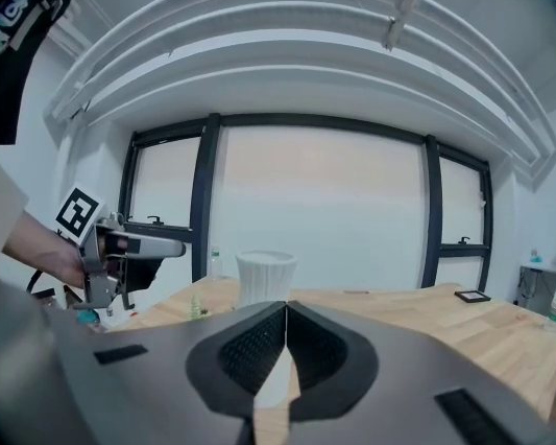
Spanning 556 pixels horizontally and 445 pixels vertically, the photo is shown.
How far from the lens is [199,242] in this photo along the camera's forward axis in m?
1.01

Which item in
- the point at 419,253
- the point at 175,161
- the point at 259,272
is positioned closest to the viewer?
the point at 259,272

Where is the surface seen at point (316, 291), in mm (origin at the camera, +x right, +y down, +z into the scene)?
(171, 312, 658)

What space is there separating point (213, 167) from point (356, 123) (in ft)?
3.56

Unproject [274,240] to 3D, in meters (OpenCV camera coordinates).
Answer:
(-0.022, 0.123, 1.051)

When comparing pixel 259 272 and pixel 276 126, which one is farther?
pixel 276 126

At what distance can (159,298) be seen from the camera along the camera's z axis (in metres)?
1.12

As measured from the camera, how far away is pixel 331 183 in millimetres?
1022

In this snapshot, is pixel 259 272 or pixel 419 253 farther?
pixel 419 253

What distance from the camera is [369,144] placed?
1.00m

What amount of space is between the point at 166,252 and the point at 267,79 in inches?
39.27

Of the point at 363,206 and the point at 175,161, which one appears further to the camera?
the point at 175,161

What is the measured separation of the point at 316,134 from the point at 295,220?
0.65 meters

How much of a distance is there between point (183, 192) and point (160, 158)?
0.44 metres

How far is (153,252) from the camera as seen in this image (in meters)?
0.18

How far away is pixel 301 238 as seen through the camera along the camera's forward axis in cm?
103.2

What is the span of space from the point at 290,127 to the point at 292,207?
594 mm

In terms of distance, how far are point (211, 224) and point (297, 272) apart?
70.0 centimetres

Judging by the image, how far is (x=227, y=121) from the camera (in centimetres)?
106.2

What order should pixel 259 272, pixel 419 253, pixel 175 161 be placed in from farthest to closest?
pixel 175 161 > pixel 419 253 > pixel 259 272

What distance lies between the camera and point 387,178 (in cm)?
98.2

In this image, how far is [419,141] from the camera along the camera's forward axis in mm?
915

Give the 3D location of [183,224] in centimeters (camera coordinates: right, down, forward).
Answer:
(-73.1, 1.0, 112.0)
